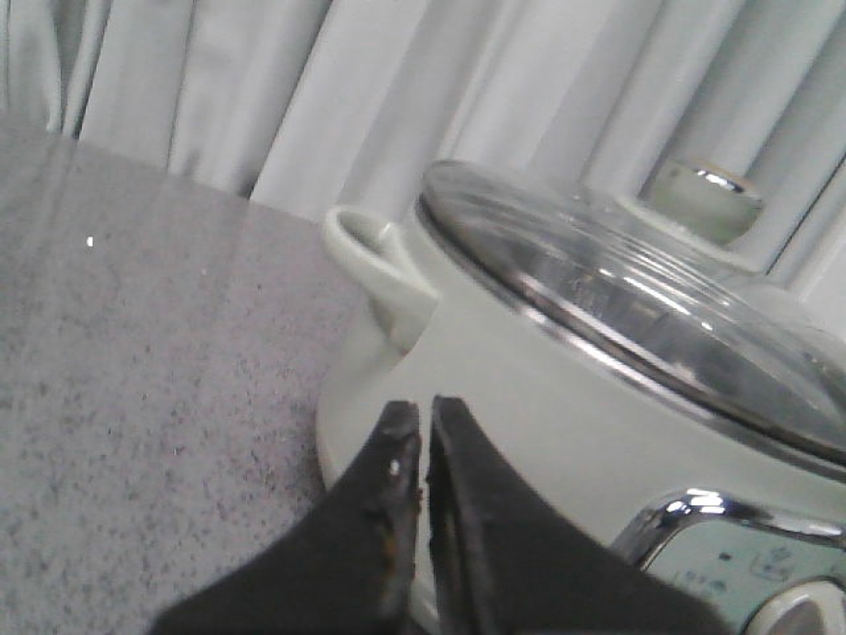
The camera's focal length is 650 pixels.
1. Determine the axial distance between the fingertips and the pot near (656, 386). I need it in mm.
78
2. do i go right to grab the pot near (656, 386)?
yes
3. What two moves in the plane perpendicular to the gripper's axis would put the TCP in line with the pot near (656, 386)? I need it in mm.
72 right, 26 down
